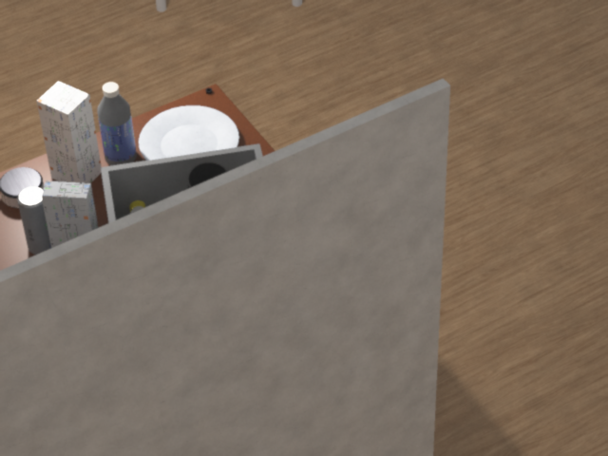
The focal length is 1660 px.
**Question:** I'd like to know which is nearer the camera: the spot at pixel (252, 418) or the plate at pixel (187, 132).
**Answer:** the spot at pixel (252, 418)

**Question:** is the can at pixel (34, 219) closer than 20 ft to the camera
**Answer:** yes

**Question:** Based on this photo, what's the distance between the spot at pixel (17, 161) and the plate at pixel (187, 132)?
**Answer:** 3.4 ft

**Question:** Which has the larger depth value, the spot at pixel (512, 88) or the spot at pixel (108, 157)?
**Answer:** the spot at pixel (512, 88)

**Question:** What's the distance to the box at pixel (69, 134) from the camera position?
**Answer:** 10.2 ft

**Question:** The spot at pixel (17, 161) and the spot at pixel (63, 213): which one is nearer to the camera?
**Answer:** the spot at pixel (63, 213)

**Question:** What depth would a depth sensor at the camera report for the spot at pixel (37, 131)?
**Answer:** 14.1 ft

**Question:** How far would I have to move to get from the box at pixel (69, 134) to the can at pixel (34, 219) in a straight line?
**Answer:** 0.6 ft

